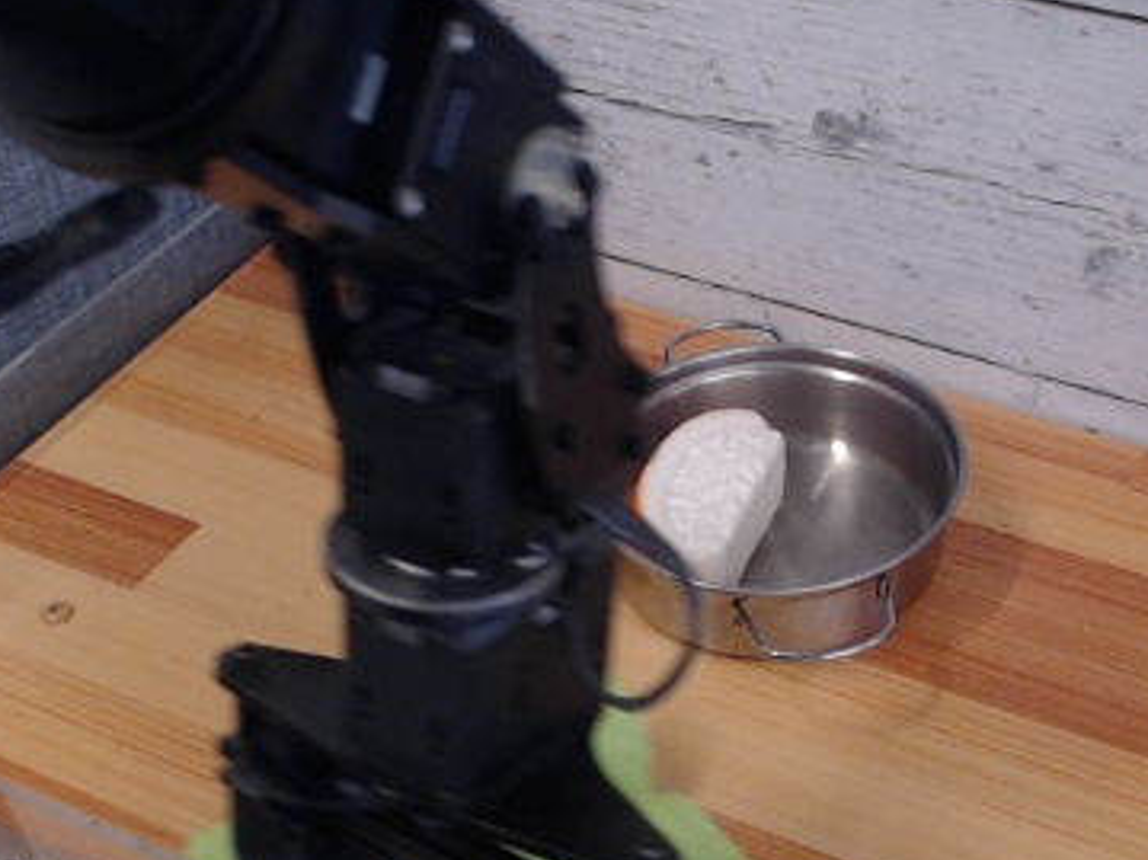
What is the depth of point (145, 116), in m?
0.21
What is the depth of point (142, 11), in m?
0.20
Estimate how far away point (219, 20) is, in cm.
20.4
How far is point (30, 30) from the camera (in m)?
0.21
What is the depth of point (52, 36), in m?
0.21
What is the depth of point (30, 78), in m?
0.21
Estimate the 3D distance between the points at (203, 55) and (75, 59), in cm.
1.5
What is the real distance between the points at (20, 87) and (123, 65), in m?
0.01
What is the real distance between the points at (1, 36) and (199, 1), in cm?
2.5
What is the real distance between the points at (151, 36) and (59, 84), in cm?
1.4
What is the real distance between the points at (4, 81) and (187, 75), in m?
0.02
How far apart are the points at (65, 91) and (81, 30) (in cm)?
1.1
